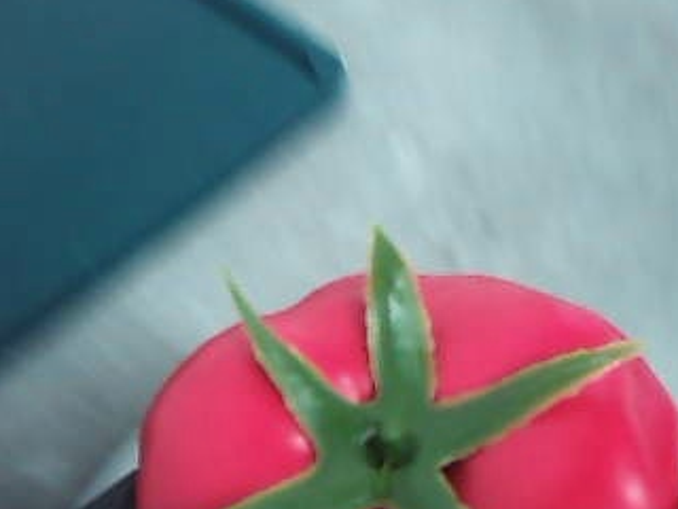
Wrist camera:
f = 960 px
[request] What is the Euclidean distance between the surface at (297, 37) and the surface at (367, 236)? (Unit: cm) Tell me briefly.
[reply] Approximately 9.9 cm.
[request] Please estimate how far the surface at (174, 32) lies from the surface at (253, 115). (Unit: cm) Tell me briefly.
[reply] I'd say 5.3 cm.
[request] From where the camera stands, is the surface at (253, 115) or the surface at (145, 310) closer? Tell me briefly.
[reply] The surface at (145, 310) is nearer the lens.
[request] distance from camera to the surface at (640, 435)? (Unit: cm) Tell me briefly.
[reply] About 10.5 cm.
